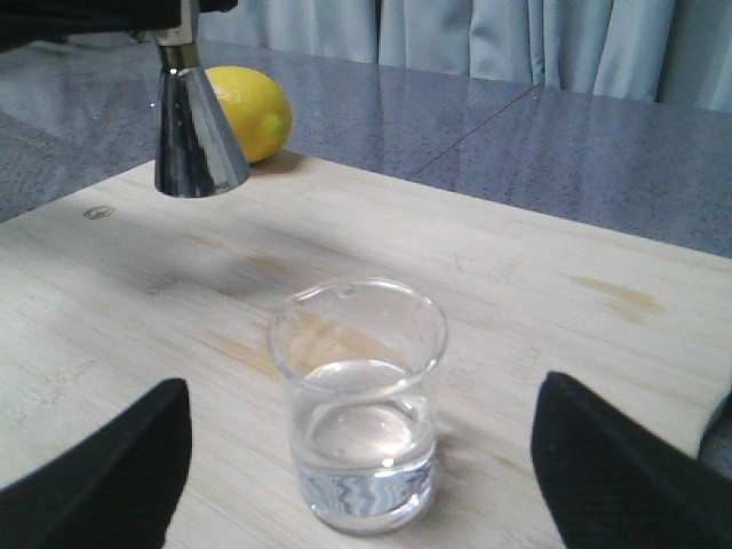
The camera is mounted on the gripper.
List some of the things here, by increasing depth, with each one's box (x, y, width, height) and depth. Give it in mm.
- clear glass cup: [269, 278, 178, 256], 182 mm
- yellow lemon: [206, 66, 87, 96], 359 mm

